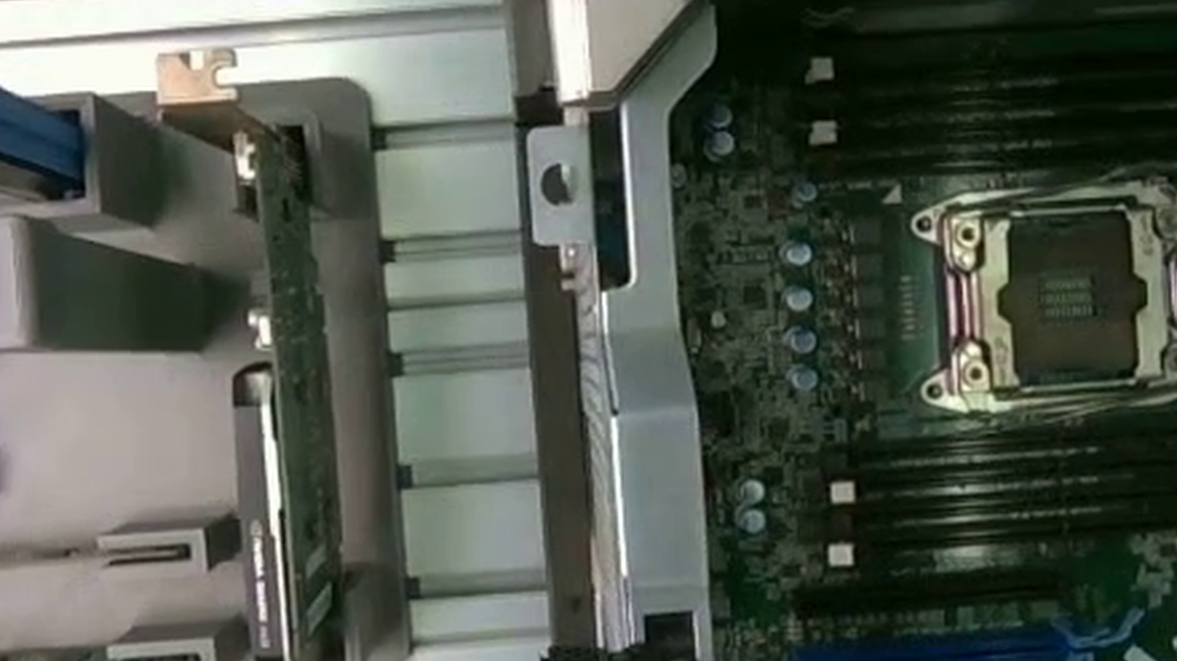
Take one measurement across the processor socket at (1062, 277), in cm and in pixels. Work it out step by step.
Real size: about 7.4 cm
Edge pixels: (1057, 191), (1071, 410)
Size in the image = sqrt((1071 - 1057)^2 + (410 - 191)^2) = 219 px
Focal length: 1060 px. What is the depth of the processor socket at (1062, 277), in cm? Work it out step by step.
Depth = focal length * real size / size in the image = 1060 * 7.4 / 219 = 35.8 cm
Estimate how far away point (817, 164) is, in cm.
35.2
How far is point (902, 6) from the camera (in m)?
0.34
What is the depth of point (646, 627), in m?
0.21
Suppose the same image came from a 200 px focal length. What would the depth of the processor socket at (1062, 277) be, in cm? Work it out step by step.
Depth = focal length * real size / size in the image = 200 * 7.4 / 219 = 6.8 cm
